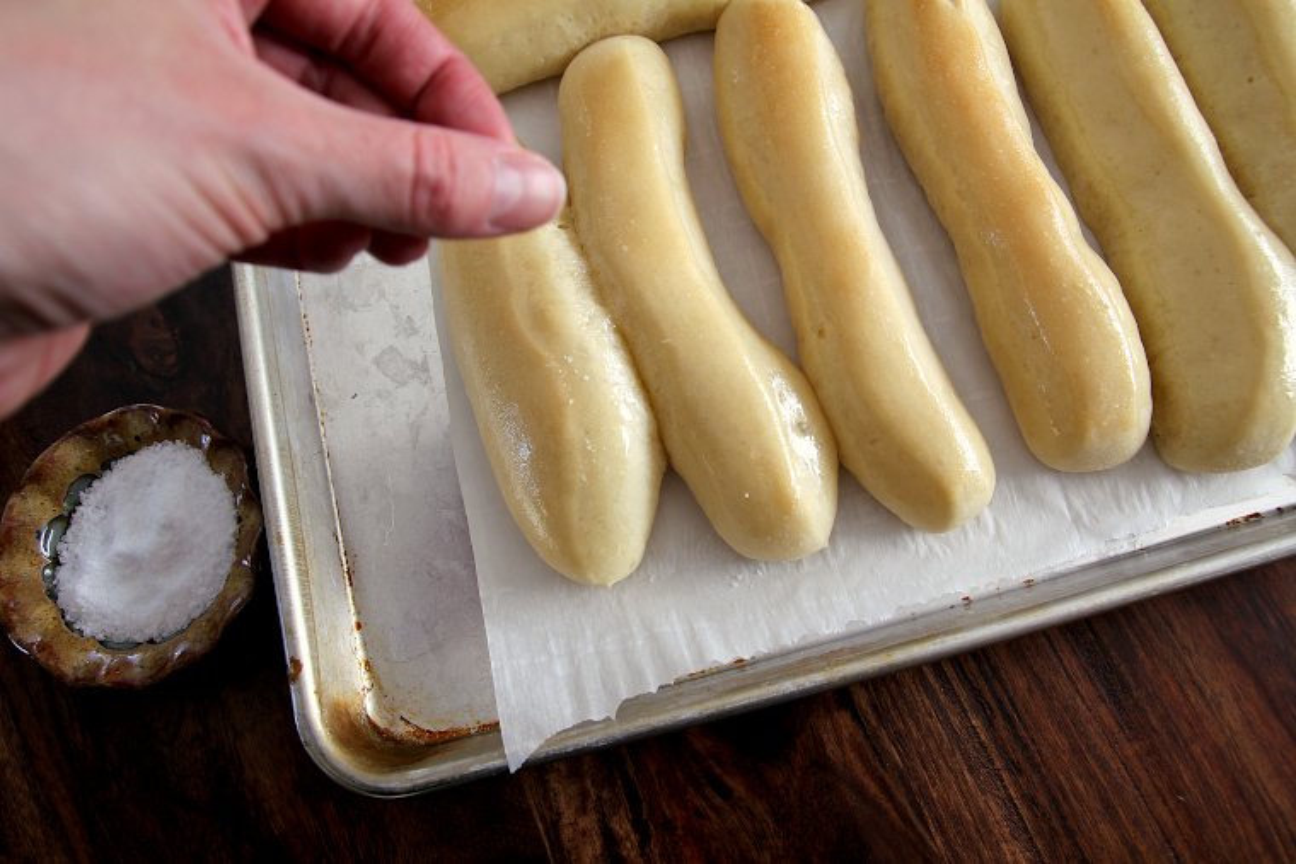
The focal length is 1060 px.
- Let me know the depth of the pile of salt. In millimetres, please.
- roughly 297 millimetres
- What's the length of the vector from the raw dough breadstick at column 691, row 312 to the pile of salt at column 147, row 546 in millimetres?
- roughly 165 millimetres
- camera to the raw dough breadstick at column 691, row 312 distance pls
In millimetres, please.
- roughly 271 millimetres
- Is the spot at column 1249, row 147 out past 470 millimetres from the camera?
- nope
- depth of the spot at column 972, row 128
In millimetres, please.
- roughly 286 millimetres
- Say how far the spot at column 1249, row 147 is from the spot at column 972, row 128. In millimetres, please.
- roughly 81 millimetres
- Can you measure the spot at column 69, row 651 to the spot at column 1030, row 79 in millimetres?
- roughly 311 millimetres
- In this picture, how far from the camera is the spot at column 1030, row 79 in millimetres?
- roughly 312 millimetres
